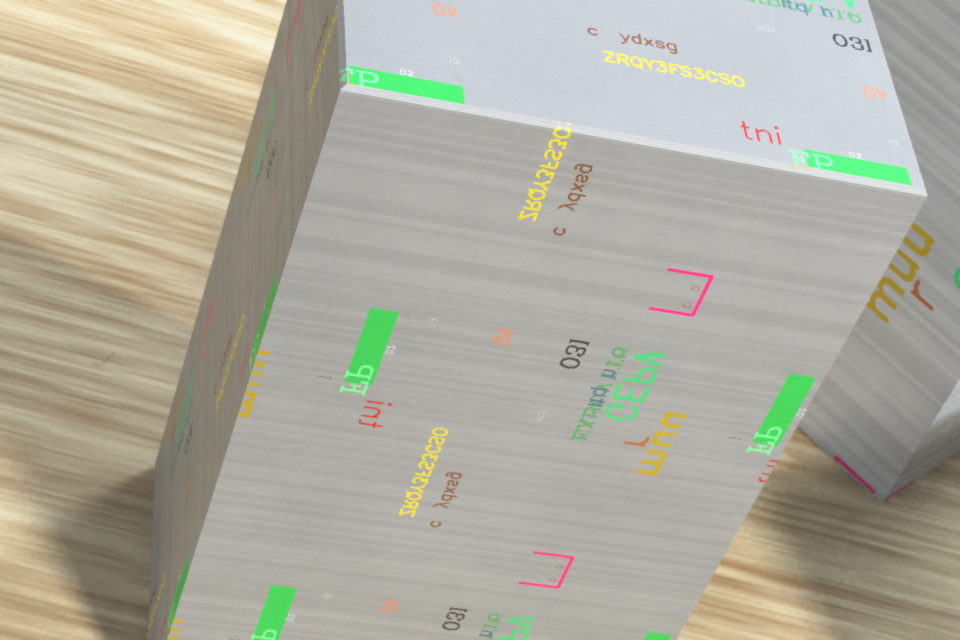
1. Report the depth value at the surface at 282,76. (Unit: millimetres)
About 374 millimetres from the camera.
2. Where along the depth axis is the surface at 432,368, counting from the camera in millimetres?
Roughly 360 millimetres.
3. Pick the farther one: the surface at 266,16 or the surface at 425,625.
The farther one is the surface at 266,16.
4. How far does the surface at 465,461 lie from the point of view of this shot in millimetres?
376 millimetres from the camera.
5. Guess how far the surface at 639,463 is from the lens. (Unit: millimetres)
The depth is 380 millimetres.
